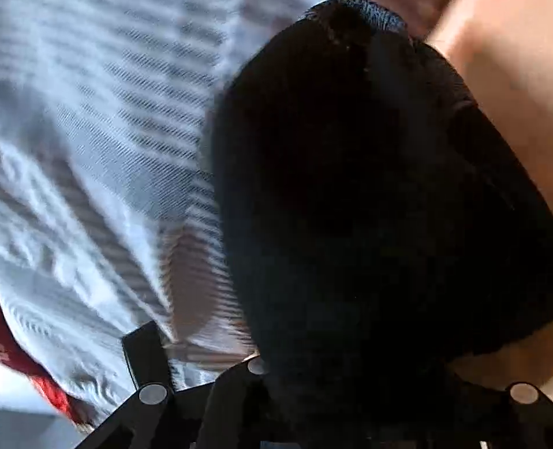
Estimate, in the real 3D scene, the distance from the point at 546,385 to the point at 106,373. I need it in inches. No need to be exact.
Roughly 34 inches.
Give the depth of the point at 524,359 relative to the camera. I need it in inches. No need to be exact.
Around 4 inches.
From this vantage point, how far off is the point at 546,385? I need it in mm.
Looks like 94 millimetres.
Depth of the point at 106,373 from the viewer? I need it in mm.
It's roughly 732 millimetres from the lens.
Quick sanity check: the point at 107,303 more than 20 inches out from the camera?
No
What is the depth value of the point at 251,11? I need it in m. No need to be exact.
Roughly 0.16 metres.
